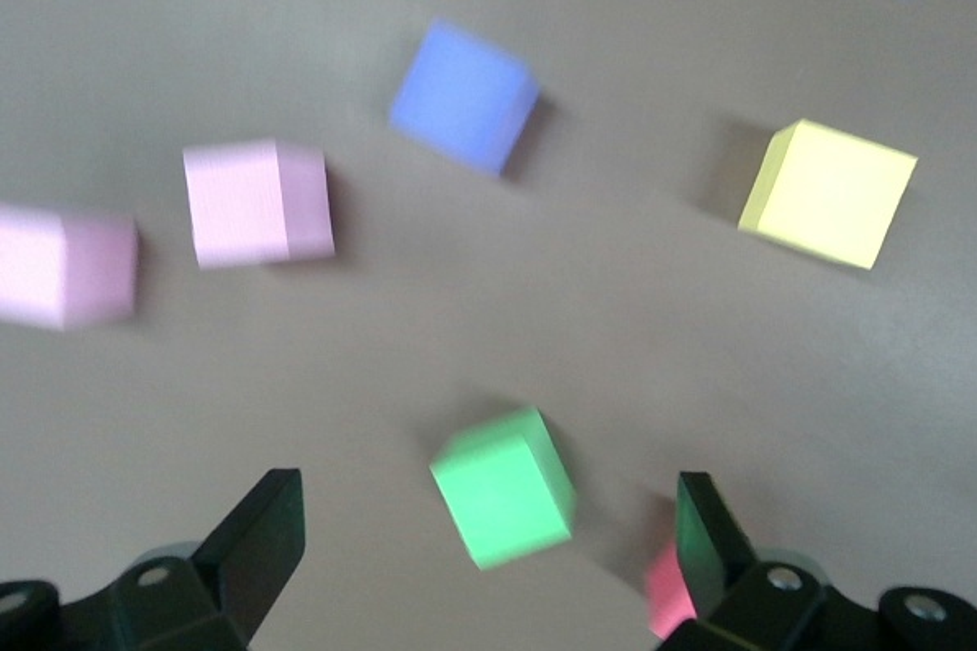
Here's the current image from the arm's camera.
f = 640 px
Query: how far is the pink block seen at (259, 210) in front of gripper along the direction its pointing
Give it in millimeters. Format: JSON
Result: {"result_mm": 215}
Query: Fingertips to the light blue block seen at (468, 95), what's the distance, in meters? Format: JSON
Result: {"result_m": 0.246}
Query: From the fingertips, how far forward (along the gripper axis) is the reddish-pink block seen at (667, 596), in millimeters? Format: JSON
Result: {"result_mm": 196}
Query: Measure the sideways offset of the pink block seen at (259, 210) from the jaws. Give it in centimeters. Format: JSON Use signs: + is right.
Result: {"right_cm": -14.9}
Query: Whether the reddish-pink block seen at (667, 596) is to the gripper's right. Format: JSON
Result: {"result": true}
